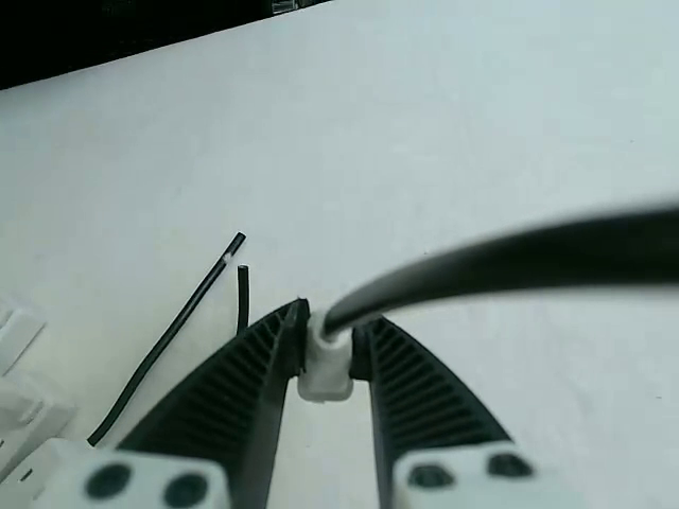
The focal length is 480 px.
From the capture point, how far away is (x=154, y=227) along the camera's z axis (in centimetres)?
29.1

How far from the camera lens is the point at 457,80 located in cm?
29.4

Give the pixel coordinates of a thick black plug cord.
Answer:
[508, 264]

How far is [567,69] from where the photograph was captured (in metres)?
0.284

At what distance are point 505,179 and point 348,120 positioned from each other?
0.100m

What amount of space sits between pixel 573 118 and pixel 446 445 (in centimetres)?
24.4

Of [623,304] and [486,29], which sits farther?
[486,29]

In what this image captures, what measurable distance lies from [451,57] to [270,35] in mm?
129

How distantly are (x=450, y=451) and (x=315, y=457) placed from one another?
0.156m

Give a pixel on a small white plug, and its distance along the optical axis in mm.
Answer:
[325, 371], 121 mm

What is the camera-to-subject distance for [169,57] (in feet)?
1.157

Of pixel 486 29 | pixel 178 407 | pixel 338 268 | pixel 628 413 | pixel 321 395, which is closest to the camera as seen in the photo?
pixel 178 407

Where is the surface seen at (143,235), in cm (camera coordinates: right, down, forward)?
(-11.4, -0.7, 29.0)

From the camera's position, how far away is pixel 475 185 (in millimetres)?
262

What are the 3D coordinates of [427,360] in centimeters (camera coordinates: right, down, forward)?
(2.1, 2.5, 10.8)

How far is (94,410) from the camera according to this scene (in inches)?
9.83

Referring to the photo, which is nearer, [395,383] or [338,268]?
[395,383]

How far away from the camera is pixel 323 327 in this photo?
0.379 ft

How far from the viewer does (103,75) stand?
35.9cm
